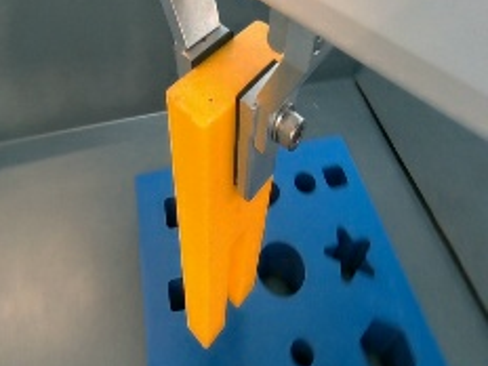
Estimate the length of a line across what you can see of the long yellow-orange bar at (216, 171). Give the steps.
True size ≈ 15.0 cm
Edges: (211, 344), (221, 49)
Apparent size = √((221 − 211)² + (344 − 49)²) = 295 px
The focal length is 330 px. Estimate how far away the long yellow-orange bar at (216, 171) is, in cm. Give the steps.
Distance = focal length × true size ÷ apparent size = 330 × 15.0 ÷ 295 = 16.8 cm
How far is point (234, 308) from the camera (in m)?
0.274
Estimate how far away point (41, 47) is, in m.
0.385
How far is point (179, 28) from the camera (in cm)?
11.6
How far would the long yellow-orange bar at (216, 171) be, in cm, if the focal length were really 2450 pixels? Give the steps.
Distance = focal length × true size ÷ apparent size = 2450 × 15.0 ÷ 295 = 124.6 cm
